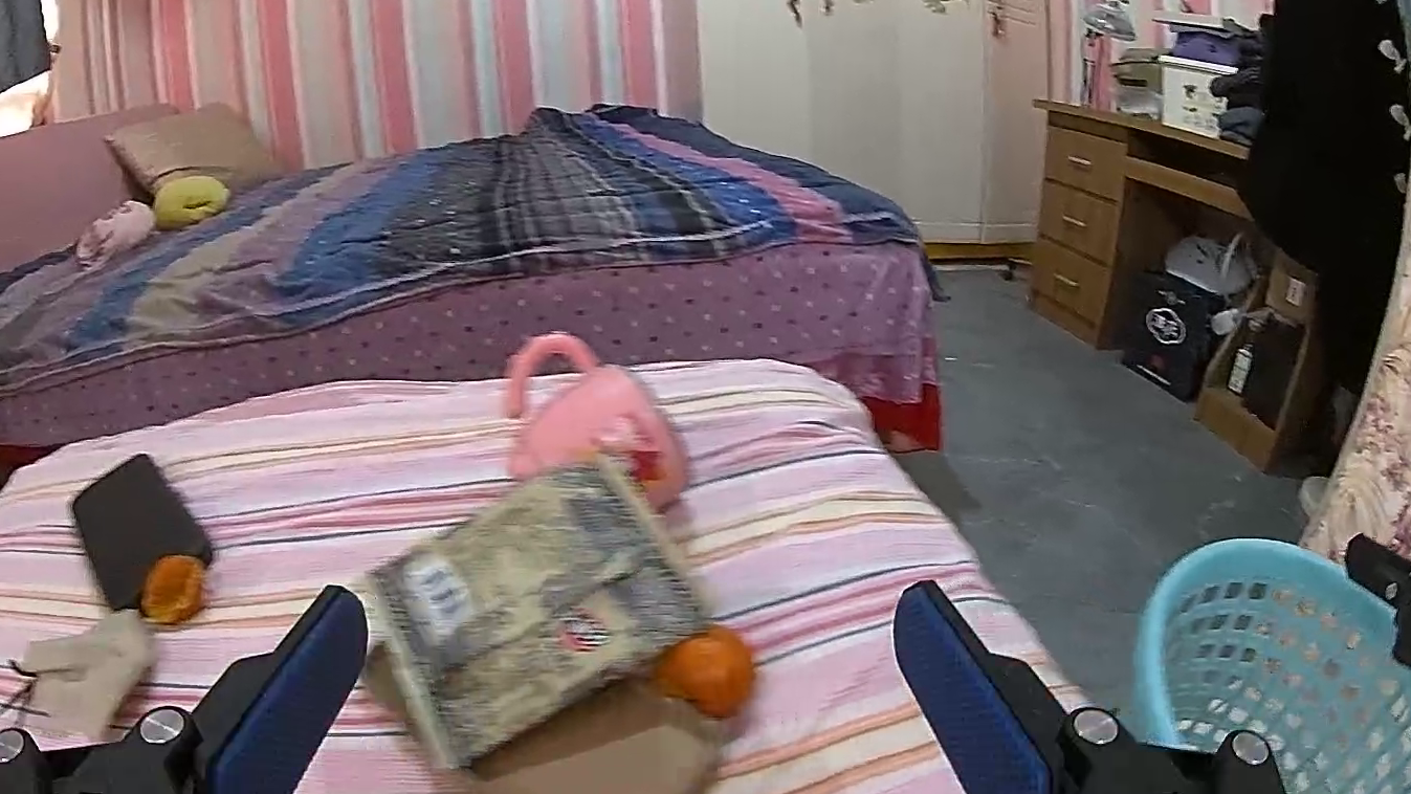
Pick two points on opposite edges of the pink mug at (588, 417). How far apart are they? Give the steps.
Actual size ≈ 8.9 cm
Edges: (505, 398), (680, 438)
Size in pixels = √((680 - 505)² + (438 - 398)²) = 180 px
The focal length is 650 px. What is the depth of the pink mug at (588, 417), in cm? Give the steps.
Depth = focal length × actual size / size in pixels = 650 × 8.9 / 180 = 32.1 cm
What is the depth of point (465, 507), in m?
0.350
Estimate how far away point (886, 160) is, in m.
2.201
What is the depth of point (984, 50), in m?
2.003
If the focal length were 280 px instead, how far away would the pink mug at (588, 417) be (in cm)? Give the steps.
Depth = focal length × actual size / size in pixels = 280 × 8.9 / 180 = 13.8 cm
